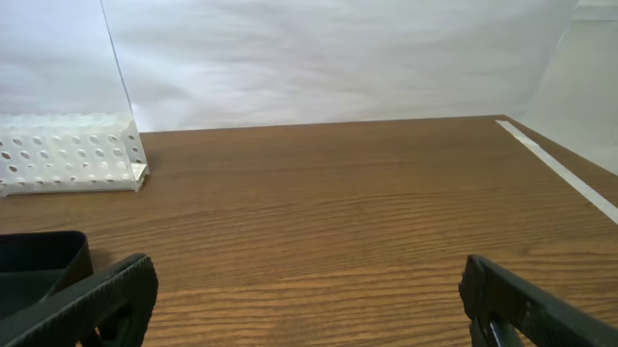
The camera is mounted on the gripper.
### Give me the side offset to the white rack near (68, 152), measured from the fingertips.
From here, 330 mm left.

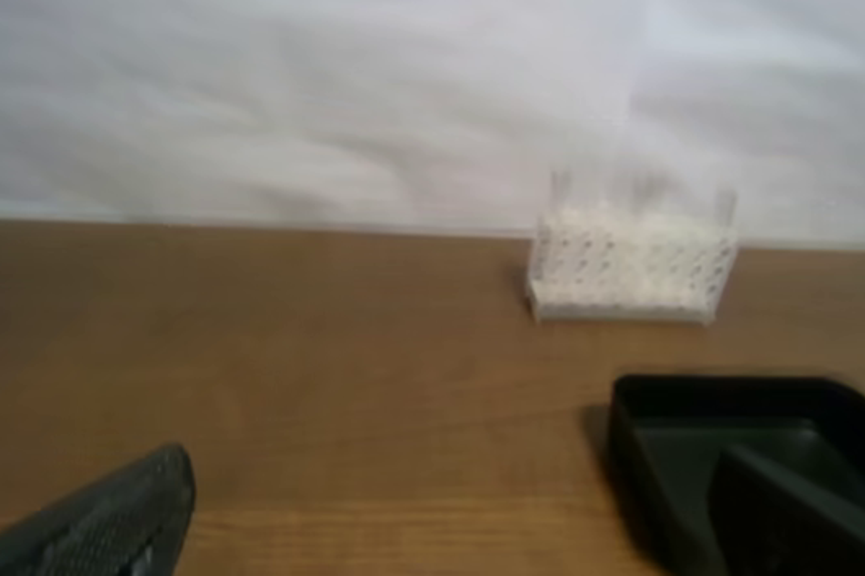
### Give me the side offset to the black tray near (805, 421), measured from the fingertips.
From here, 253 mm right.

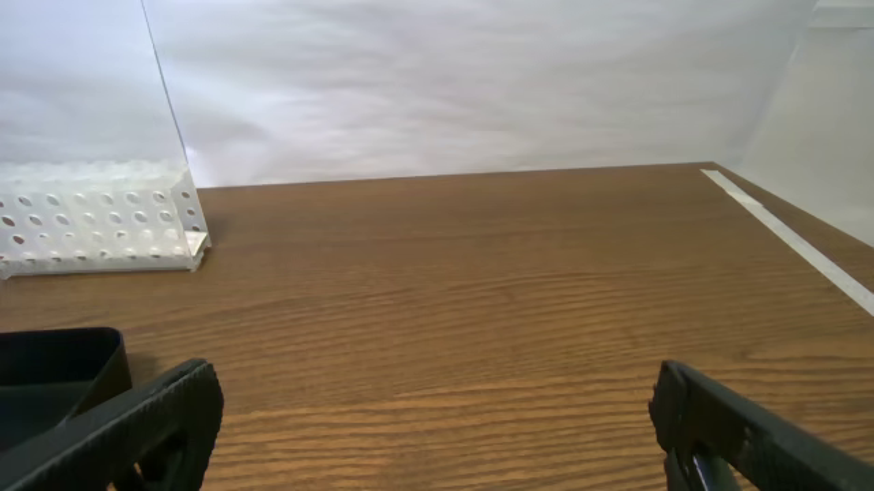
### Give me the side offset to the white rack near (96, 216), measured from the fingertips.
From here, 330 mm left.

